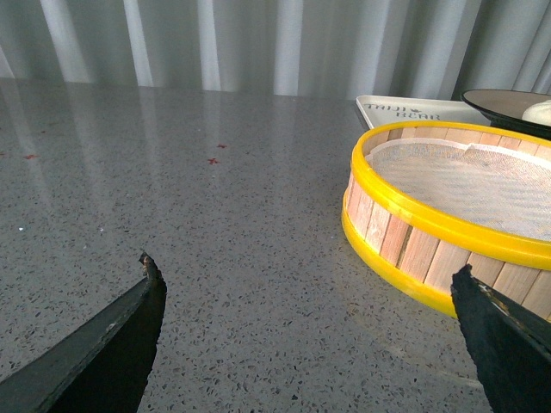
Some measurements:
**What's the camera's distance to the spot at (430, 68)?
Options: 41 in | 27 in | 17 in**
27 in

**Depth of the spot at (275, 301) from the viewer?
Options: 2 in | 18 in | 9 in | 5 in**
9 in

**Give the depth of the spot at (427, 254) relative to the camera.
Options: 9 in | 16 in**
9 in

